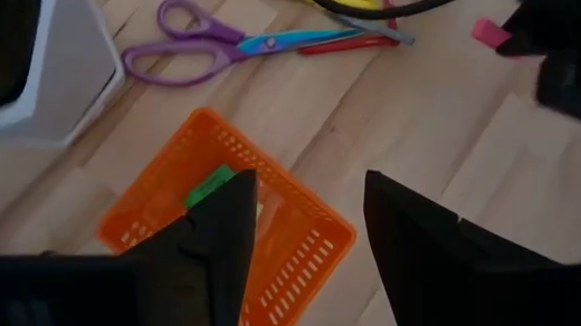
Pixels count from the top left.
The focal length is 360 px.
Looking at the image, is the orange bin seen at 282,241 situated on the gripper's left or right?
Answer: left
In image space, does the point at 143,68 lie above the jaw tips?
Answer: yes
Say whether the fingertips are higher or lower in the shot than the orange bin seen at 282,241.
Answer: higher
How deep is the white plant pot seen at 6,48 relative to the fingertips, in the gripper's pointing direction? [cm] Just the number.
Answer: 7.9
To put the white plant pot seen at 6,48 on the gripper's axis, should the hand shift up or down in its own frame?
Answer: up
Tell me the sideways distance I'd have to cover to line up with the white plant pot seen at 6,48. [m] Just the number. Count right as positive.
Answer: -0.144
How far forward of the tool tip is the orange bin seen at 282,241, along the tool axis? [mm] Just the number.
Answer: 165
